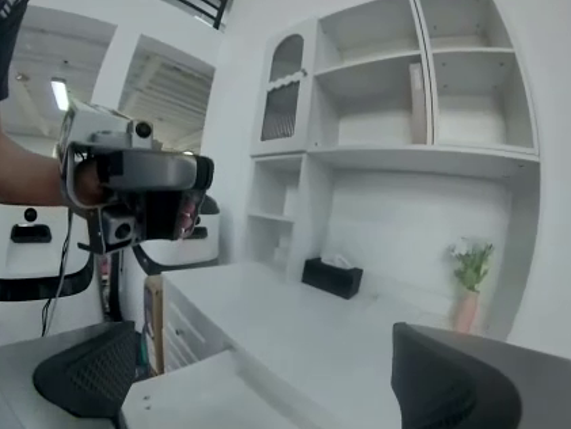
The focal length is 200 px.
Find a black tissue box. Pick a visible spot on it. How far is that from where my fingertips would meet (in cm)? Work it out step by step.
Where the fingertips would meet: pixel (251, 322), depth ≈ 10.7 cm
Black tissue box: pixel (337, 280), depth ≈ 70.6 cm
Forward = object depth − fingertip depth = 70.6 − 10.7 = 59.9 cm
Right of the fingertips ≈ 26.9 cm
Down from the fingertips ≈ 14.4 cm
Straight-line distance = √(forward² + right² + down²) = √(59.9² + 26.9² + 14.4²) = 67.2 cm
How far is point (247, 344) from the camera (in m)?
0.39
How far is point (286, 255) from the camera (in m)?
1.02
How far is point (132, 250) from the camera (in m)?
0.94
